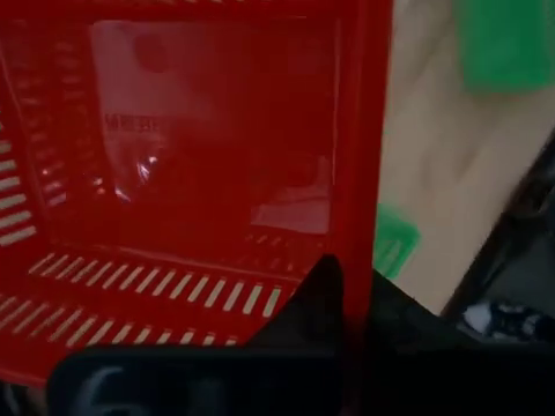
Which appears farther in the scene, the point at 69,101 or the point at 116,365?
the point at 69,101

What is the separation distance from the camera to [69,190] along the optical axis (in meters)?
0.226

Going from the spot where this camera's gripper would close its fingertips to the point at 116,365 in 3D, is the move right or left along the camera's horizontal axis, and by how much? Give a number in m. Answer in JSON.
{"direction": "left", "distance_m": 0.034}

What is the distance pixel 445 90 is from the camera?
14.72 inches

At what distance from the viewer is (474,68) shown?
35.4 cm

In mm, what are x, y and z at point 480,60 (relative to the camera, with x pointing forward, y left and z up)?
(345, -196, 143)

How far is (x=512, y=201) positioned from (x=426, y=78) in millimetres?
160

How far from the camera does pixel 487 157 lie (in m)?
0.376

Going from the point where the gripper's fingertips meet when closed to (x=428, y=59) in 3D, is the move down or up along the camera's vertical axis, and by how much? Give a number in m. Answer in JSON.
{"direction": "up", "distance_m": 0.173}

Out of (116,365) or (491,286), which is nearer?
(116,365)

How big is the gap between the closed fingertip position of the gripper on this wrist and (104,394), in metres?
0.081

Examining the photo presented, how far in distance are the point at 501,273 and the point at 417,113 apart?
0.599ft

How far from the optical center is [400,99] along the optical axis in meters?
0.374

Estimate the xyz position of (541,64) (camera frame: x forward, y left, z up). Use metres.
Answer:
(0.372, -0.280, 0.153)

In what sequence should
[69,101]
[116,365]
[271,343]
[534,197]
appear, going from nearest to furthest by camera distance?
[116,365] → [271,343] → [69,101] → [534,197]

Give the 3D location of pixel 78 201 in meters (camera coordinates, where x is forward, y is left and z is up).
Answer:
(0.227, 0.115, 0.004)

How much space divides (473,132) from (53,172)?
0.370 m

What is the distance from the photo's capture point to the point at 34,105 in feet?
0.699

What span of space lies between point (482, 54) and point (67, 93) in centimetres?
38.2

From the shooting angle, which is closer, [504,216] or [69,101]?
[69,101]

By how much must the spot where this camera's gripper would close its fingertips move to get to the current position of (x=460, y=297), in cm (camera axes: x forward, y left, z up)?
(26.9, -17.4, -7.4)

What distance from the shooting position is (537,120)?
14.80 inches

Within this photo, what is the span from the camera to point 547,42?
0.365 meters

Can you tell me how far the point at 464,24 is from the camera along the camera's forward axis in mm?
362

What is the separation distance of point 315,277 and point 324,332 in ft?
0.083

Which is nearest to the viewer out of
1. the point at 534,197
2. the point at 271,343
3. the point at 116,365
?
the point at 116,365
